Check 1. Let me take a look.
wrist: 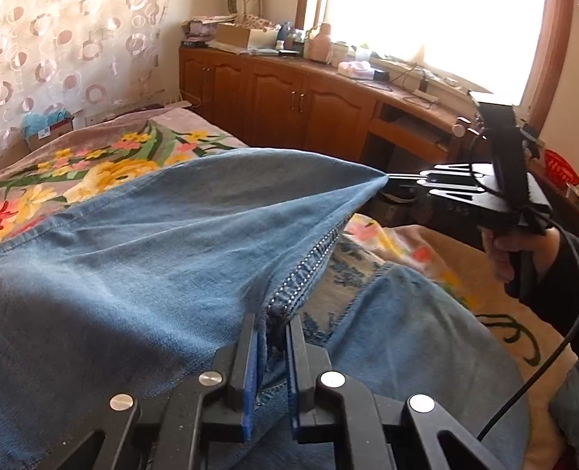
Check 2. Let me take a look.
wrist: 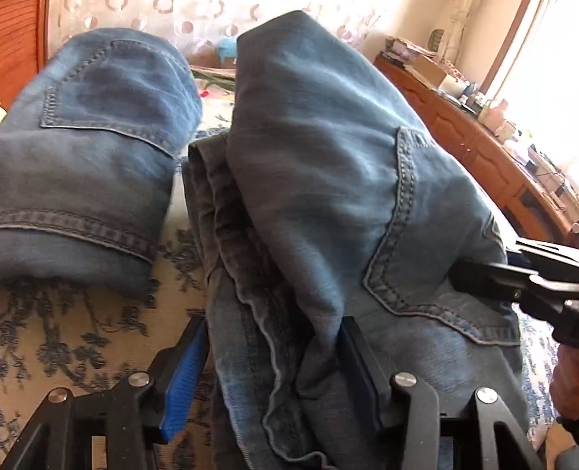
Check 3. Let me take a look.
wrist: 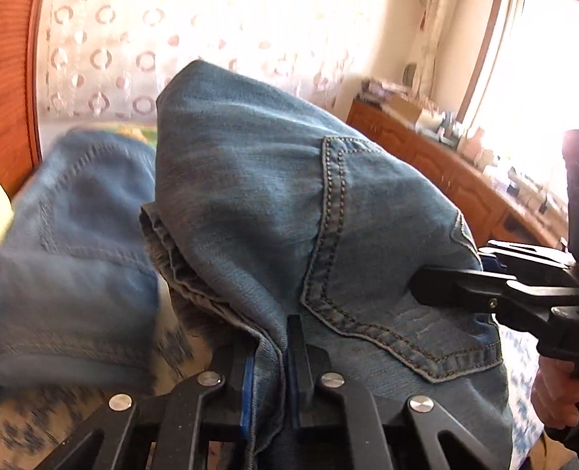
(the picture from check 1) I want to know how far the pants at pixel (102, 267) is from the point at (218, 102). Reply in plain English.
The 3D distance between the pants at pixel (102, 267) and the point at (218, 102) comes to 1639 mm.
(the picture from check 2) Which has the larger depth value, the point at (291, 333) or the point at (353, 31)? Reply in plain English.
Between the point at (291, 333) and the point at (353, 31), the greater distance from the camera belongs to the point at (353, 31).
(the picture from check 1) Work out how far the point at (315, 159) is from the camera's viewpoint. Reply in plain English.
Along the camera's viewing axis, the point at (315, 159) is 283 mm out.
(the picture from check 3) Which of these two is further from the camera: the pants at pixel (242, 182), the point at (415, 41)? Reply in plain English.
In terms of distance to the camera, between the pants at pixel (242, 182) and the point at (415, 41) the larger belongs to the point at (415, 41).
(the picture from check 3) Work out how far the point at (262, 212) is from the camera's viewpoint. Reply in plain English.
The distance between the lens and the point at (262, 212) is 97 mm.
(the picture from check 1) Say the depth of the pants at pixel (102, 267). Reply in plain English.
The z-distance from the camera to the pants at pixel (102, 267) is 193 mm.
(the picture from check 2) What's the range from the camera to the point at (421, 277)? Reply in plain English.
From where the picture was taken, the point at (421, 277) is about 120 mm away.
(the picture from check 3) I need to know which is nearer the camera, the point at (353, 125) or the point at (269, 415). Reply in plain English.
Of the point at (353, 125) and the point at (269, 415), the one in front from the camera's view is the point at (269, 415).
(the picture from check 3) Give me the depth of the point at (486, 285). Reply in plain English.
Looking through the camera, the point at (486, 285) is about 96 mm away.
